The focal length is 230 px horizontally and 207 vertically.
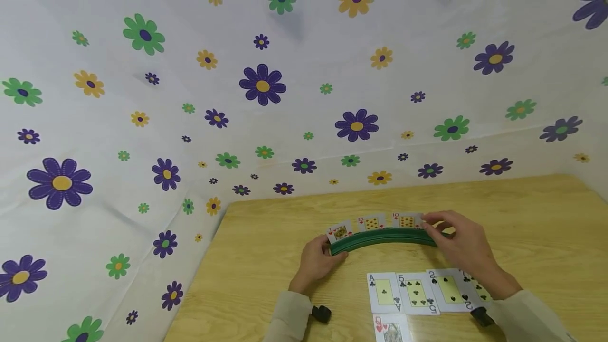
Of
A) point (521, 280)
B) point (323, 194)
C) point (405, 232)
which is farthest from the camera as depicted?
point (323, 194)

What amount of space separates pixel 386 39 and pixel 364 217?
0.40 meters

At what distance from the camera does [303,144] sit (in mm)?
612

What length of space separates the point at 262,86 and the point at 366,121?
246 mm

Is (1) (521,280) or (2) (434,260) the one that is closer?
(1) (521,280)

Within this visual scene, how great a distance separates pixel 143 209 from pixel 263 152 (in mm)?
325

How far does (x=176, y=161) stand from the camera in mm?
674

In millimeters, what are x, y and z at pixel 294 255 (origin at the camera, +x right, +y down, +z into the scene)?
(-23, 250, 621)

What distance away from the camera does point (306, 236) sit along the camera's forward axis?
2.179ft

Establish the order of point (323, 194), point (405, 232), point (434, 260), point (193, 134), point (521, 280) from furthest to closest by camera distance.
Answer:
point (323, 194) → point (193, 134) → point (405, 232) → point (434, 260) → point (521, 280)

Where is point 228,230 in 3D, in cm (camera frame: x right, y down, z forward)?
(-24.1, 21.6, 76.1)

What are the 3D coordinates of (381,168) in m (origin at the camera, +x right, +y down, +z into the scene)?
(0.219, -0.007, 0.650)

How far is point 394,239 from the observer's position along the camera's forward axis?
0.57 meters

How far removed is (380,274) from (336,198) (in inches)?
10.65

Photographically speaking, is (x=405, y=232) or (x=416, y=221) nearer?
(x=416, y=221)

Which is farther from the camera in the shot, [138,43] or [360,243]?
[360,243]

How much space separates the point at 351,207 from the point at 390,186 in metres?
0.14

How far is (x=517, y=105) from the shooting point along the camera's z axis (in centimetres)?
47.3

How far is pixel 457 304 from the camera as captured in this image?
44.3cm

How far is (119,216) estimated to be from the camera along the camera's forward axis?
0.49 m

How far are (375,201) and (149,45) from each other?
0.68m

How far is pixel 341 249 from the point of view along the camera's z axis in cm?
58.6

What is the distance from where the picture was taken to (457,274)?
0.48 metres
